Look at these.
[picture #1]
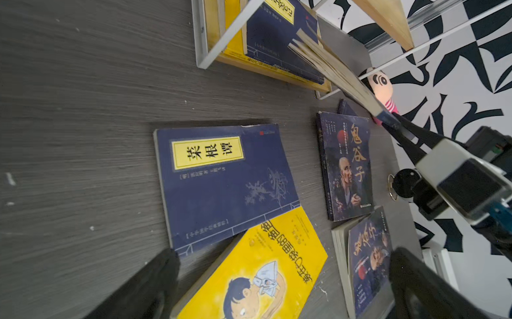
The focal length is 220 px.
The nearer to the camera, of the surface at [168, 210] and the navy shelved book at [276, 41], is the surface at [168, 210].
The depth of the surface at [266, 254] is 312 millimeters.
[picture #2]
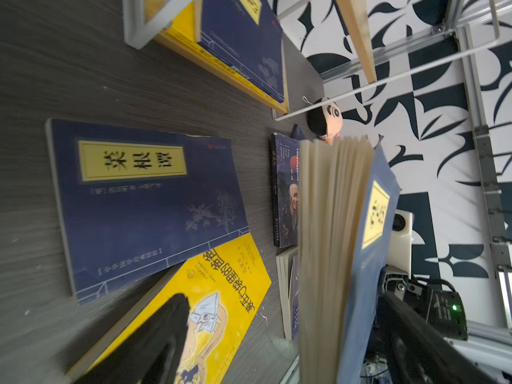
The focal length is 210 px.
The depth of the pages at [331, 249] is 85 millimeters.
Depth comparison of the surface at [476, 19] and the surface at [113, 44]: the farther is the surface at [476, 19].
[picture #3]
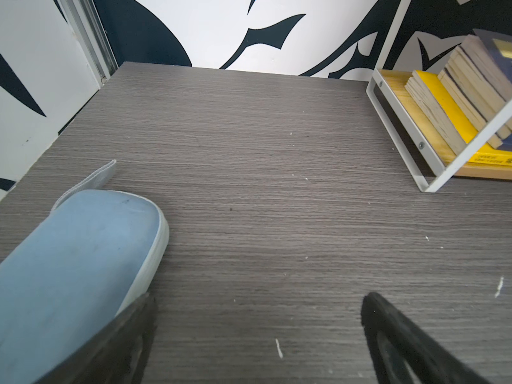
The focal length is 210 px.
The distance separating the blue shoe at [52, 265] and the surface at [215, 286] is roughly 98 millimeters.
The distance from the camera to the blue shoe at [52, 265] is 125 millimeters.
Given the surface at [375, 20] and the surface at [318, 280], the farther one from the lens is the surface at [375, 20].
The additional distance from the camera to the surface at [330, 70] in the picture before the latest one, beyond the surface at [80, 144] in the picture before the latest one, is 621 millimeters.
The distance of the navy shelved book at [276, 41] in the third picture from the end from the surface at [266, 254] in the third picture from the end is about 301 millimeters.
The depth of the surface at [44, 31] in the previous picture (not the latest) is 188 millimeters.
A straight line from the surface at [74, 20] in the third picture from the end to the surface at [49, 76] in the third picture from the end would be 66 millimeters long.
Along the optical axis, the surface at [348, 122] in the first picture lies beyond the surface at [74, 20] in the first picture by 242 millimeters.
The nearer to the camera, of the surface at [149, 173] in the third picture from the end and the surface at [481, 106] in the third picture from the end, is the surface at [149, 173] in the third picture from the end.
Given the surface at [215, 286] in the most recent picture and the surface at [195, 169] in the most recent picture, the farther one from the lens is the surface at [195, 169] in the most recent picture.
